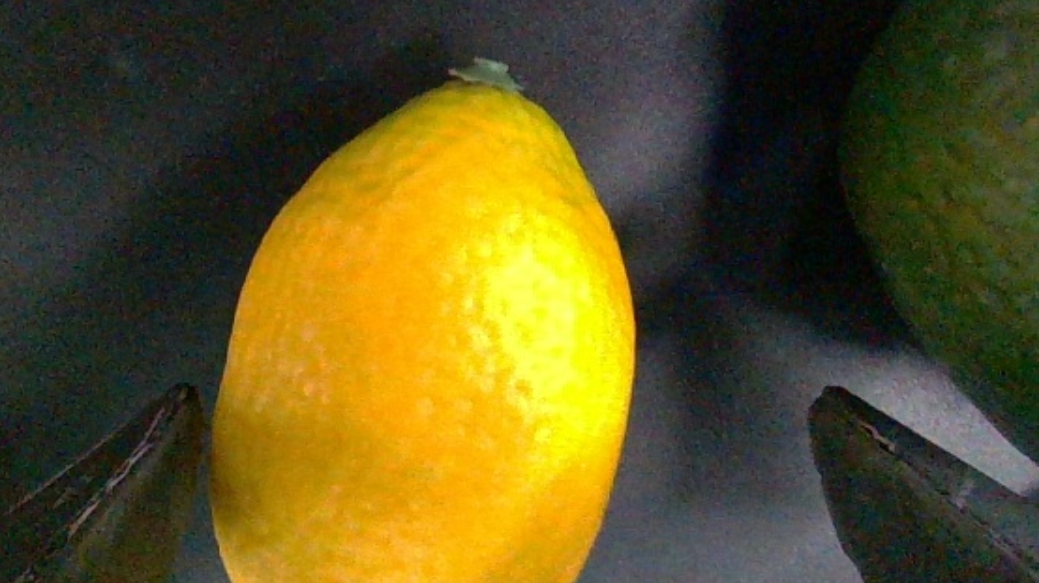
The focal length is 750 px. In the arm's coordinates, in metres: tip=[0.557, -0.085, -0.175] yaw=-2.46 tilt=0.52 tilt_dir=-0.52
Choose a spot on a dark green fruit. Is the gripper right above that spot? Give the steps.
Dark green fruit: pixel (953, 201)
Going straight down, the gripper lands at: (497, 414)
Offset right in the picture ≈ 0.052 m
Offset up in the picture ≈ 0.029 m
Picture right, in the arm's axes = (cos(yaw), sin(yaw)) = (cos(-2.46), sin(-2.46)) = (-0.777, -0.630)
Picture up, in the arm's axes = (-sin(yaw), cos(yaw)) = (0.630, -0.777)
Move = offset right · picture right + offset up · picture up = 0.052 · (-0.777, -0.630) + 0.029 · (0.630, -0.777) = (-0.022, -0.055) m
New position = tip + move = (0.557, -0.085) + (-0.022, -0.055) = (0.535, -0.140) m
Distance to move = √((-0.022)² + (-0.055)²) = 0.059 m
Lined up (within 0.02 m)? 0.059 ≥ 0.02, so no
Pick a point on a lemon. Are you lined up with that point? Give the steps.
Lemon: pixel (424, 387)
Going straight down, the gripper lands at: (497, 414)
Offset right in the picture ≈ -0.005 m
Offset up in the picture ≈ 0.008 m
Picture right, in the arm's axes = (cos(yaw), sin(yaw)) = (cos(-2.46), sin(-2.46)) = (-0.777, -0.630)
Picture up, in the arm's axes = (-sin(yaw), cos(yaw)) = (0.630, -0.777)
Move = offset right · picture right + offset up · picture up = -0.005 · (-0.777, -0.630) + 0.008 · (0.630, -0.777) = (0.009, -0.003) m
New position = tip + move = (0.557, -0.085) + (0.009, -0.003) = (0.566, -0.088) m
Distance to move = √(0.009² + (-0.003)²) = 0.009 m
Lined up (within 0.02 m)? 0.009 < 0.02, so yes
